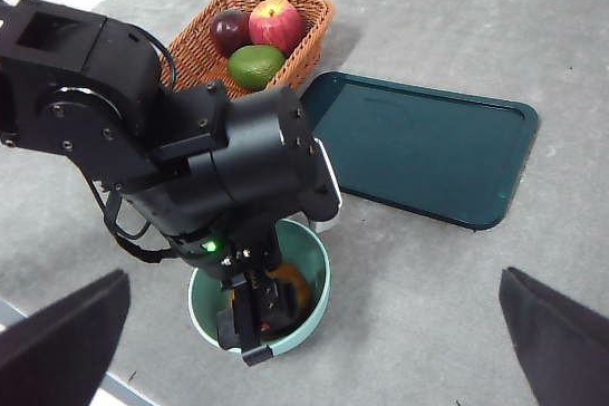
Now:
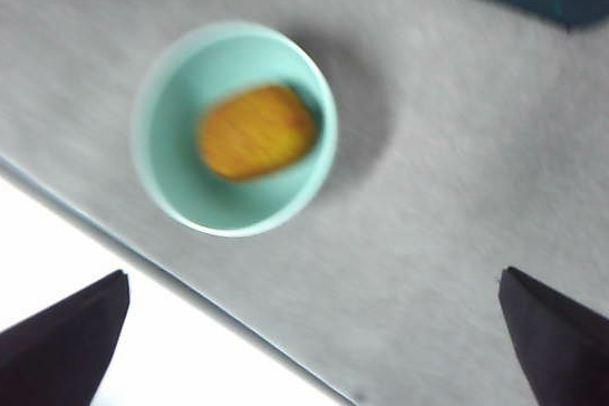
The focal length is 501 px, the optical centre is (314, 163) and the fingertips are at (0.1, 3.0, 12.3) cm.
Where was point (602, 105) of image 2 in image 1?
[503, 271]
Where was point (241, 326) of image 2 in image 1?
out of view
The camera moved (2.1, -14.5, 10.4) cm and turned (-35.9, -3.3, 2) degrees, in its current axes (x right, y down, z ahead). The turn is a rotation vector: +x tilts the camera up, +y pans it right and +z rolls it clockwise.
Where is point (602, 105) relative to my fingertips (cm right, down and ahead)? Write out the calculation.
Match in image 1: (503, 271)
Lens distortion: small
Without the rotation = (503, 271) rotated by (35.9, 3.3, -2) degrees = (551, -67)
Disparity in y = -67 - 105 = -172 px
Pixels from centre = -67 - 163 = -230 px
Depth = (focal length * move down - pixels from centre * move ahead) / disparity = (501 * (-14.5) - (-230) * 10.4) / (-172) = (-7264.5 - (-2392)) / (-172) = -4872.5 / (-172) = 28.3 cm
Right of the camera ≈ 16.1 cm
Down from the camera ≈ -3.3 cm
From the fingertips = (right, down, depth) - fingertips = (16.1, -3.3, 28.3) - (0.1, 3.0, 12.3) = (16.0, -6.3, 16.0) cm
Is that point where the fingertips would close? no
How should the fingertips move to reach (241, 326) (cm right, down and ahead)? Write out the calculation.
Match in image 1: out of view, so can't triangulate
Estimated depth ≈ 33.0 cm
Right of the camera = (x - centre x) * depth / focal length = (241 - 314) * 33.0 / 501 = -4.8 cm
Down from the camera = (y - centre y) * depth / focal length = (326 - 163) * 33.0 / 501 = 10.7 cm
From the fingertips = (right, down, depth) - fingertips = (-4.8, 10.7, 33.0) - (0.1, 3.0, 12.3) = (-4.9, 7.7, 20.7) cm
Is that point where the fingertips would close? no
